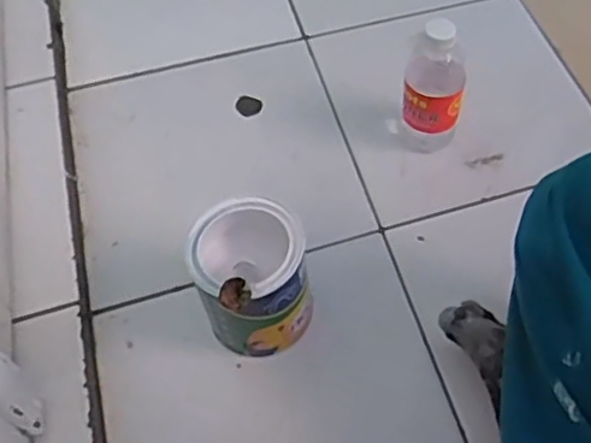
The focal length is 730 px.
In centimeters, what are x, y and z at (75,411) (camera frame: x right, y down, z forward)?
(-18.7, 16.1, 67.5)

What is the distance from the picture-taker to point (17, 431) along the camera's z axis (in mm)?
632

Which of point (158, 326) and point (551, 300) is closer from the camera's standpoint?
point (551, 300)

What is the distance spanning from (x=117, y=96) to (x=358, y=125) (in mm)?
299

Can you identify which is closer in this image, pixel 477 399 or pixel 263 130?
pixel 477 399

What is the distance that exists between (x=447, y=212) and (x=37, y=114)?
478 mm

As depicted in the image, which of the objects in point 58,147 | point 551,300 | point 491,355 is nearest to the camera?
point 551,300

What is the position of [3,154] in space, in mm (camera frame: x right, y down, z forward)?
(-307, -73, 805)

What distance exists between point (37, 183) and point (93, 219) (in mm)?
68

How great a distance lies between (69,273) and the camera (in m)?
0.75

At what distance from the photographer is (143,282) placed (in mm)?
773

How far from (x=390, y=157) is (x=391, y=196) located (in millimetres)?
48

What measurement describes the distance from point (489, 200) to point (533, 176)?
0.07 m

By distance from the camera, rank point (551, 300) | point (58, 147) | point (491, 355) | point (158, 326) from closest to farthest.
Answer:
point (551, 300) < point (491, 355) < point (158, 326) < point (58, 147)

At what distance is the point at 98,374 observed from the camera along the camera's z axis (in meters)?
0.71

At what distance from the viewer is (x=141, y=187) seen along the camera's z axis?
0.82 metres

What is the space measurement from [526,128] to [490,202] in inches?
4.52

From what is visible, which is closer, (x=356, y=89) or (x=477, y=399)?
(x=477, y=399)

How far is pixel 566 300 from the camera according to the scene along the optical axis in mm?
518

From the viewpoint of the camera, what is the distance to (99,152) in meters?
0.86

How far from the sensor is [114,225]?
0.80 meters

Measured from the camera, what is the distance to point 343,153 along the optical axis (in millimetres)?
836

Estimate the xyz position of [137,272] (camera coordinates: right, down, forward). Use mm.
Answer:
(-159, 50, 777)
